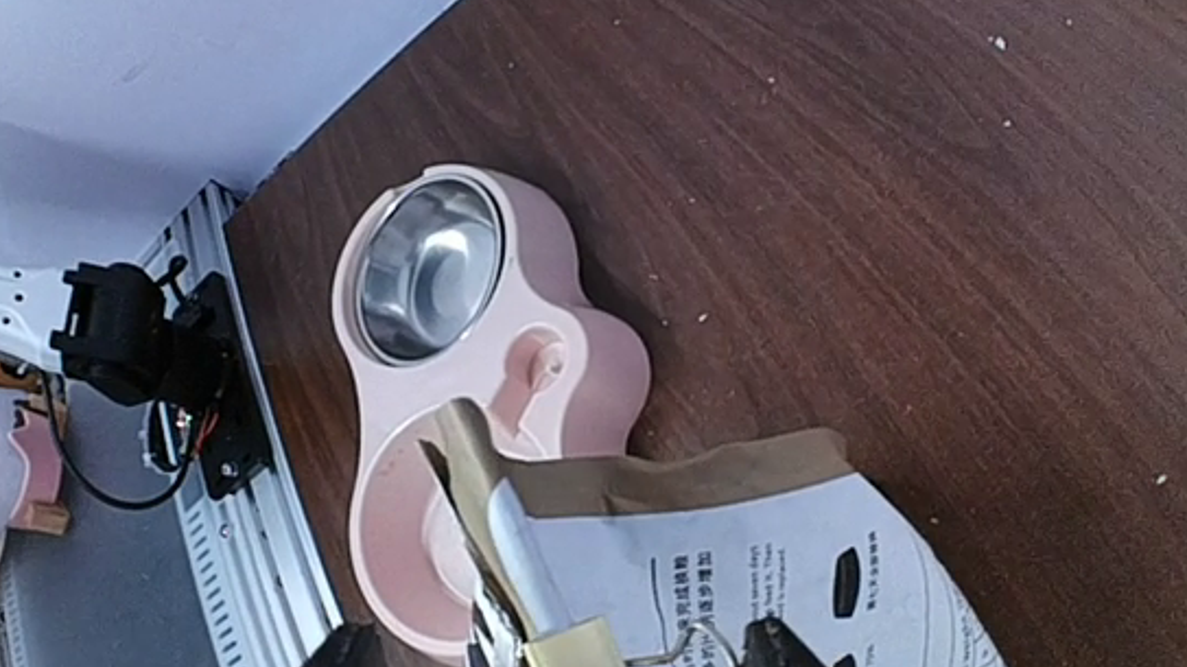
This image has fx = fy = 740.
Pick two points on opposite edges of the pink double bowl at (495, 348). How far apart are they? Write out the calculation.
Physical size: about 20.9 cm
Edges: (350, 520), (570, 231)
Size in the image = sqrt((570 - 350)^2 + (520 - 231)^2) = 363 px
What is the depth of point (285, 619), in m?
0.438
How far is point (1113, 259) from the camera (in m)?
0.290
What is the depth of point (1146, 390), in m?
0.261
